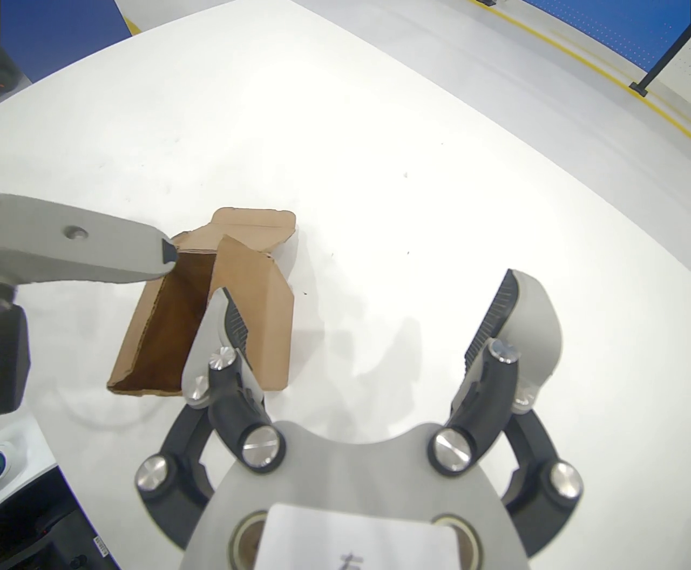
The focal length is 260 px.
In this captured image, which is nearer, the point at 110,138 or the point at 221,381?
the point at 221,381

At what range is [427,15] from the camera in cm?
187.7

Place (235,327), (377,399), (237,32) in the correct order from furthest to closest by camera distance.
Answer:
(237,32)
(377,399)
(235,327)

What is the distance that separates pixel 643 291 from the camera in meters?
0.279

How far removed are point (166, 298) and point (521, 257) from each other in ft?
1.072

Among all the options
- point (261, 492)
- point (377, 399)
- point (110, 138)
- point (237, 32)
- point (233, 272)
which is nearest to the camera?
point (261, 492)

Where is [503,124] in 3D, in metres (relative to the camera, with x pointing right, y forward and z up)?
(0.815, 1.398, 0.814)

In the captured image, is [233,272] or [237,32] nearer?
[233,272]

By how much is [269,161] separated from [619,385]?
429 millimetres

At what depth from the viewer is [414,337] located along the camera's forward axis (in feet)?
0.765

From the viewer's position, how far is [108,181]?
26.6 cm

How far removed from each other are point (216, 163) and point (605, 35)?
9.702 feet

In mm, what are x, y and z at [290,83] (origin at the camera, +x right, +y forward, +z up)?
(-92, 363, 274)

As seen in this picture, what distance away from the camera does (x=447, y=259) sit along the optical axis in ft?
0.884

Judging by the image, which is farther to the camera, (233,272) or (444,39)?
(444,39)

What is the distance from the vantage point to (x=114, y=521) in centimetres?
15.7

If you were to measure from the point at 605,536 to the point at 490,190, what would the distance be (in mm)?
344

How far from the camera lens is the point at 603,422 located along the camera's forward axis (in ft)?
0.715

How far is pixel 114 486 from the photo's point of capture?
0.165 m

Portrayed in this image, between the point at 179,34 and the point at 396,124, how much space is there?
408 mm

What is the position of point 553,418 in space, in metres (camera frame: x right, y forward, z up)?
(0.171, 0.216, -0.125)

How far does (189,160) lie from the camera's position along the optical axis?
28.9cm

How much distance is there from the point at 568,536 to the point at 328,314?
0.258 m
